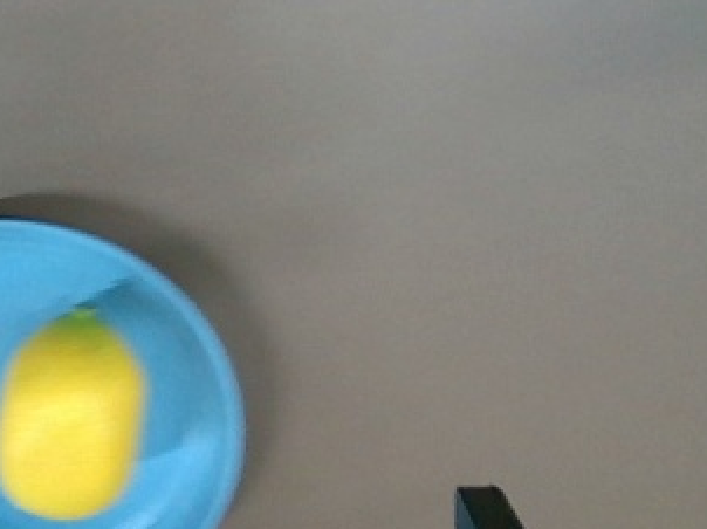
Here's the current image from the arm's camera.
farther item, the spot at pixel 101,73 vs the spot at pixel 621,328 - the spot at pixel 621,328
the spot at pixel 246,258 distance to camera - 40.7 centimetres
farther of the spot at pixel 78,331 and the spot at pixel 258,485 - the spot at pixel 258,485
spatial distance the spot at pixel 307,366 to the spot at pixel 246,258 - 6.1 centimetres
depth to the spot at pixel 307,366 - 43.0 centimetres
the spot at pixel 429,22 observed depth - 37.8 centimetres
